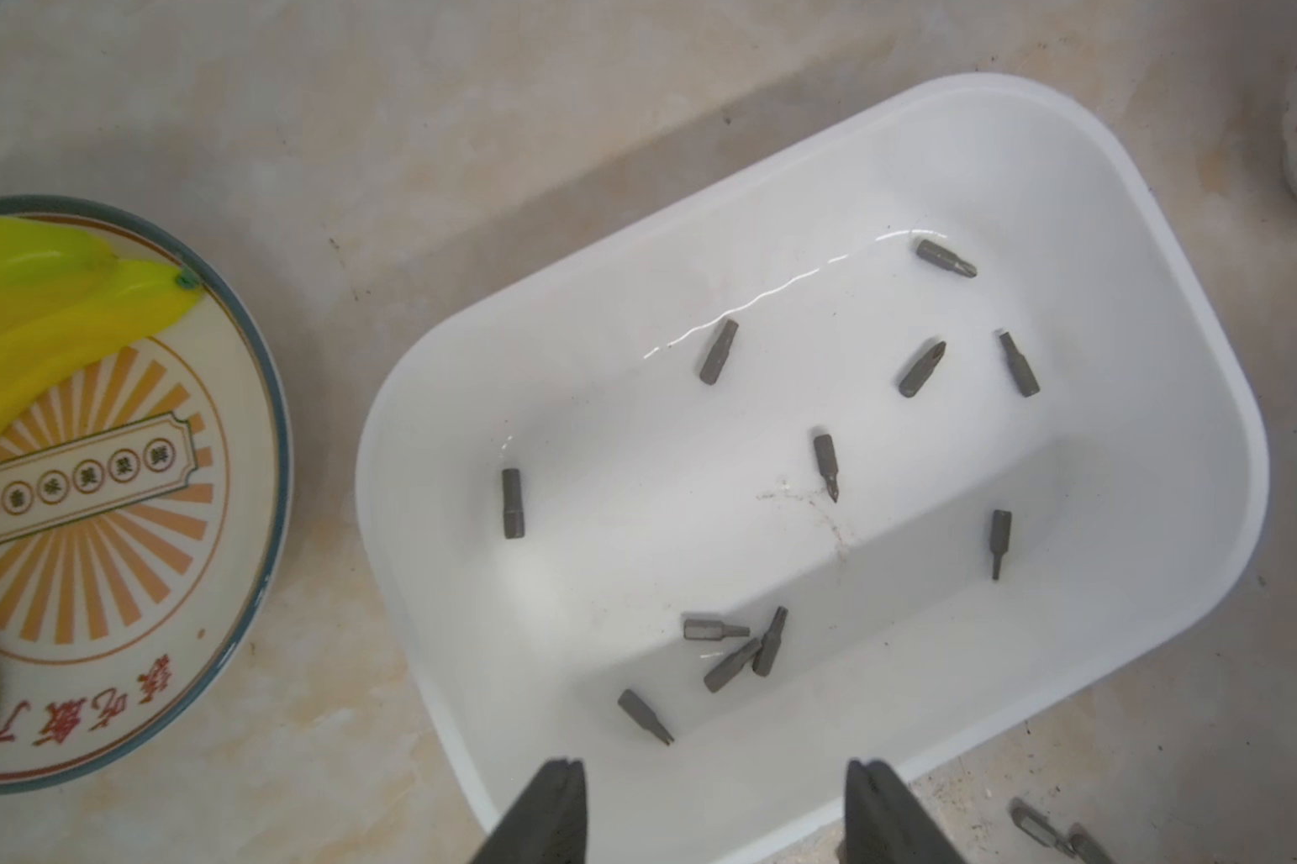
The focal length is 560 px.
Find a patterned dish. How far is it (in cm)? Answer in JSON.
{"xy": [90, 535], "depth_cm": 21.1}
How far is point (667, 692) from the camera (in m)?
0.210
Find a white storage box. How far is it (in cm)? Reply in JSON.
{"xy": [1138, 360], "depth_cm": 17.0}
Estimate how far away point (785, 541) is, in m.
0.213
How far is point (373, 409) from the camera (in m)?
0.158
